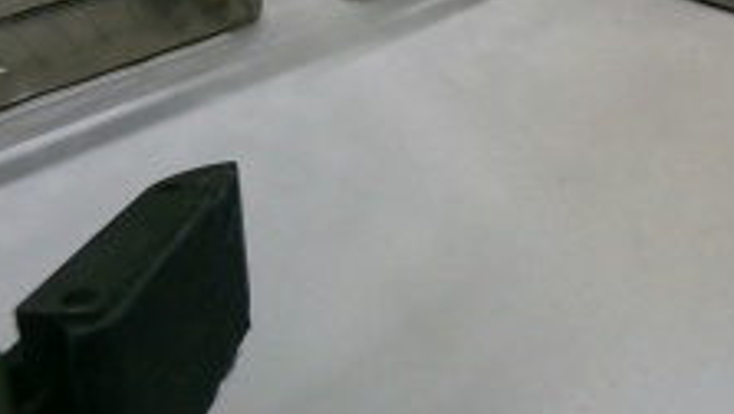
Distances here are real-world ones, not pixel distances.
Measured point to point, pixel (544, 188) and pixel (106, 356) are 6.7 inches apart.
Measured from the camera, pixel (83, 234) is 7.5 inches away.
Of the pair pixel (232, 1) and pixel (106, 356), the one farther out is pixel (232, 1).
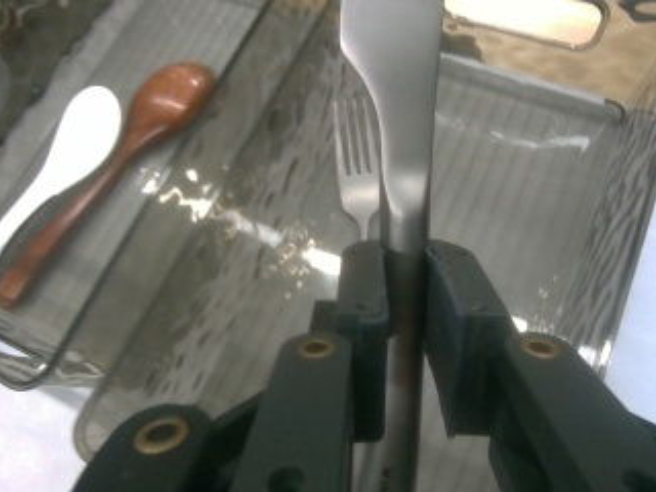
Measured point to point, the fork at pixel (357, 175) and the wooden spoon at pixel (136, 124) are 5.4 inches apart.
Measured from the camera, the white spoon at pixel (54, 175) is 10.7 inches away.
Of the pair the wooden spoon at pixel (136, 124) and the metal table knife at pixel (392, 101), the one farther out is the wooden spoon.
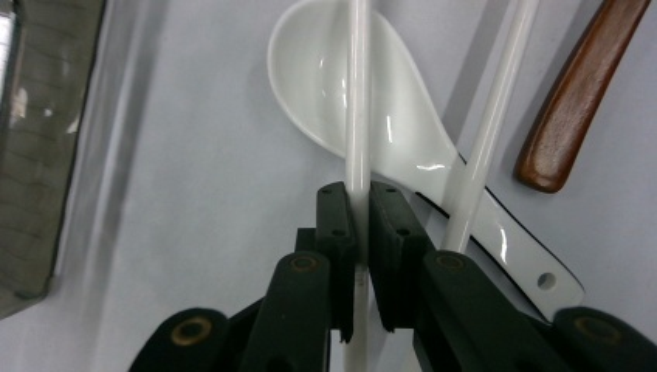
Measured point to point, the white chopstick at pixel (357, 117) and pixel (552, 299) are 3.5 inches apart.
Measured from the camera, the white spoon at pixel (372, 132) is 3.7 inches away.
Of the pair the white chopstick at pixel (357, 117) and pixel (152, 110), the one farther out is pixel (152, 110).
